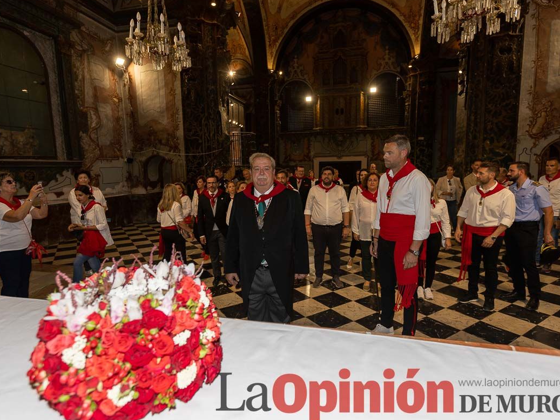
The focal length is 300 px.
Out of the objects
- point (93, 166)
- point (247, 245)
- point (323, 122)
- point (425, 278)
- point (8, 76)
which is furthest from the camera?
point (323, 122)

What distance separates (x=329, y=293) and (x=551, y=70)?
10.1 metres

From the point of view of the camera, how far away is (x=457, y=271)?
19.4 ft

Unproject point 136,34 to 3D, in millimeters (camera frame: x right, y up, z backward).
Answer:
(-3133, 3820, -6510)

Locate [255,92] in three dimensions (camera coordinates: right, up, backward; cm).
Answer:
(-151, 714, -1824)

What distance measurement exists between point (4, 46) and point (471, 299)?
11.9m

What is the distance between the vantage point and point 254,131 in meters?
19.8

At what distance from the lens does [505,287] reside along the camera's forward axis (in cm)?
504

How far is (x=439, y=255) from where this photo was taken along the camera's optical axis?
7.00 metres

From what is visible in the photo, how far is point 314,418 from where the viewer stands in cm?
121

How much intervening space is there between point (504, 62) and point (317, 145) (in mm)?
11275

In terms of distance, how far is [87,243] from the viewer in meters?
4.52

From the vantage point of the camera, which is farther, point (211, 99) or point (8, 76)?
point (211, 99)

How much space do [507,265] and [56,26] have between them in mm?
12879

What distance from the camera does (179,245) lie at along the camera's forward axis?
207 inches

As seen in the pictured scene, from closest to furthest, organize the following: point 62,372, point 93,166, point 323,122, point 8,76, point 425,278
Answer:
point 62,372 → point 425,278 → point 8,76 → point 93,166 → point 323,122

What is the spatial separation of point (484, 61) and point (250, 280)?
10363 millimetres

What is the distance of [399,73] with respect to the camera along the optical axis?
17.9m

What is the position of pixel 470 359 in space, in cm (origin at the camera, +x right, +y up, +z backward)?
(92, -73, -150)

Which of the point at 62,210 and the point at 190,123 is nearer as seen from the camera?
the point at 62,210

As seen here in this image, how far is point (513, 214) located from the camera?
387 centimetres

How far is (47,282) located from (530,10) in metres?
14.1

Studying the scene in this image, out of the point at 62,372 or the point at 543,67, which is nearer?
the point at 62,372
